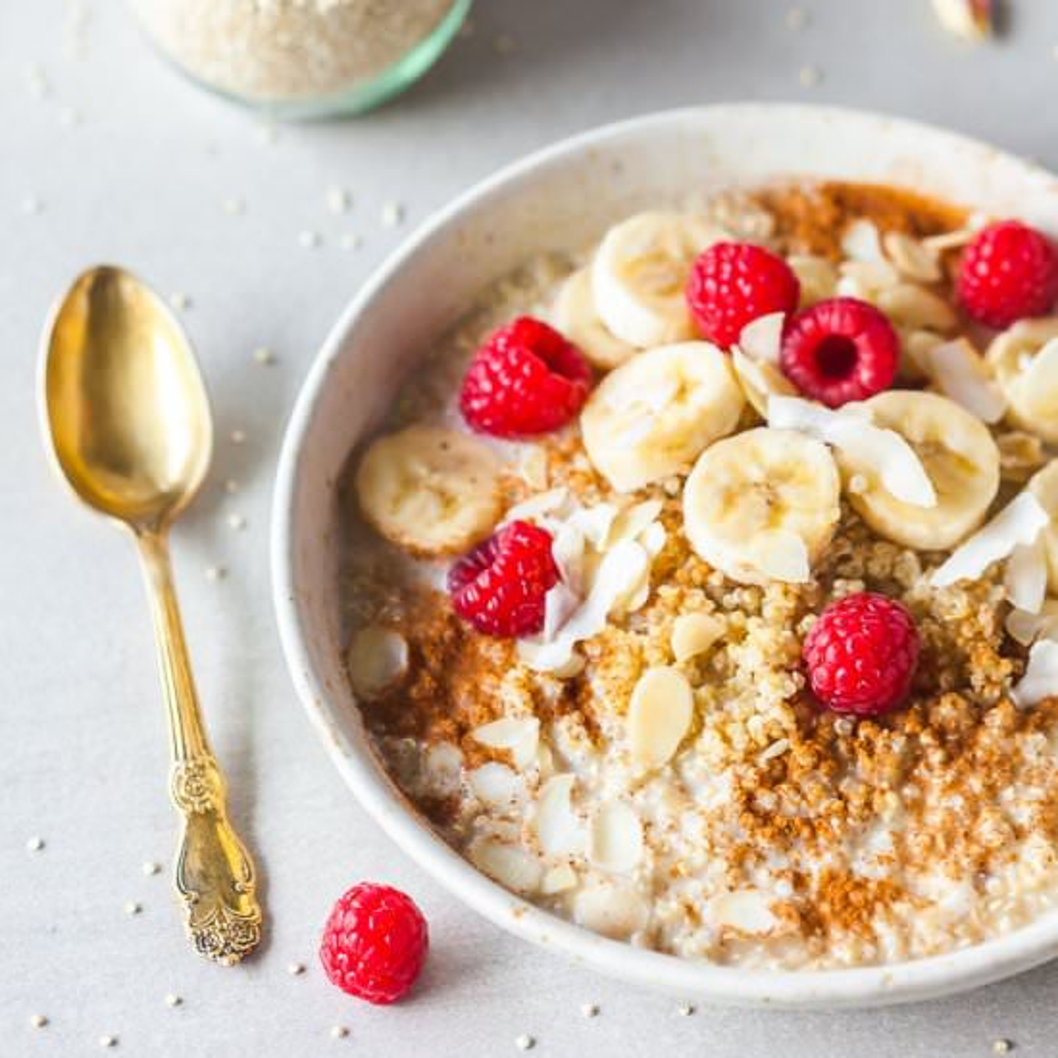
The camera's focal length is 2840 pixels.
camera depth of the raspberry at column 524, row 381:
50.8 cm
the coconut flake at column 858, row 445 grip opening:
0.9 cm
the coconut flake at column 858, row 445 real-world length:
3.3 cm
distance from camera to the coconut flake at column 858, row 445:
49.5 cm
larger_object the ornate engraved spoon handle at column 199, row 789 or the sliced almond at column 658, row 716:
the ornate engraved spoon handle
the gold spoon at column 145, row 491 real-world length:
13.4 cm
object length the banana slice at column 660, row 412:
3.0 cm
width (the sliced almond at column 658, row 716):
1.0 cm
